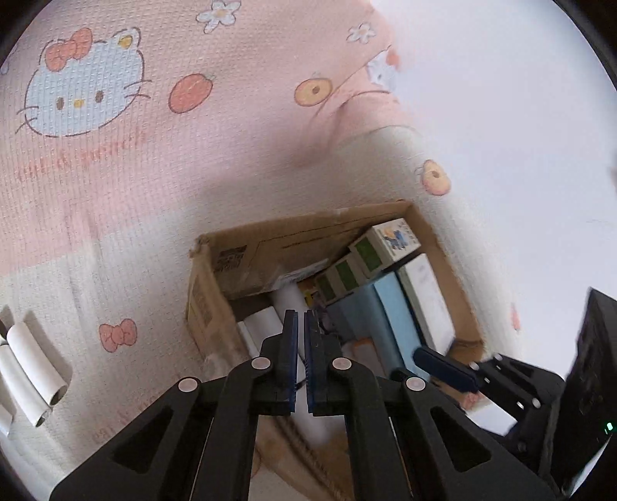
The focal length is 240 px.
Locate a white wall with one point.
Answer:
[521,96]

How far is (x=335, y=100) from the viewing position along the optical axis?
34.4cm

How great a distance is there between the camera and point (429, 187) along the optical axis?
0.302 metres

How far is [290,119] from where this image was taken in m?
0.376

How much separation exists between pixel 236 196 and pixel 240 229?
0.887ft

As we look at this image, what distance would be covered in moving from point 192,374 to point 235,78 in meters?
0.409

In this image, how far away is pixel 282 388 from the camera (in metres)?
0.068

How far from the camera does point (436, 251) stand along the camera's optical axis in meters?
0.297

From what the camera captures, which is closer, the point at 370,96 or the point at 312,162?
the point at 370,96

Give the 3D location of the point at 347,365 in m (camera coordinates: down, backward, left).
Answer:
(0.037, -0.075, -0.015)

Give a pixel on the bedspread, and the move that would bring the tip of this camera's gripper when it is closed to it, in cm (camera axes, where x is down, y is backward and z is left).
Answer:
[116, 174], offset (-15.5, -12.0, 27.6)

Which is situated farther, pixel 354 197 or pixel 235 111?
pixel 354 197

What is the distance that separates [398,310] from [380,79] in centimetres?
39.7

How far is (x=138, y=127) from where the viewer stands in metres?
0.235

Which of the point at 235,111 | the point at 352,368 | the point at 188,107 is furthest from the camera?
the point at 235,111

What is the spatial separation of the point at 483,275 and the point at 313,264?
0.244 m

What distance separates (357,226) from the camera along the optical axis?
25.9 centimetres

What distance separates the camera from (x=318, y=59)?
29.9cm

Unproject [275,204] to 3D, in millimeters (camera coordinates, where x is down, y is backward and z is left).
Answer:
(-95, -423, 53)
